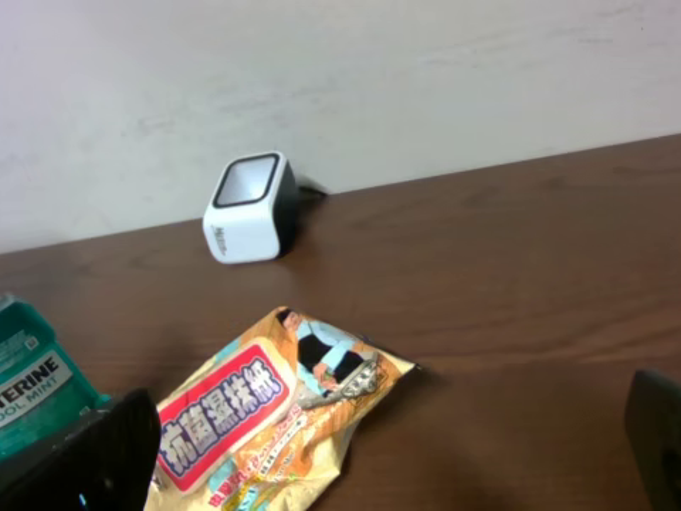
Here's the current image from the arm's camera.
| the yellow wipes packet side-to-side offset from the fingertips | Left: 6.7 cm. |
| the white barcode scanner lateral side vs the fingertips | Left. |
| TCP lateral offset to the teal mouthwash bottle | Left: 21.8 cm. |
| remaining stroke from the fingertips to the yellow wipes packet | 13.0 cm. |
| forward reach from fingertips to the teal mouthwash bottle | 13.2 cm. |
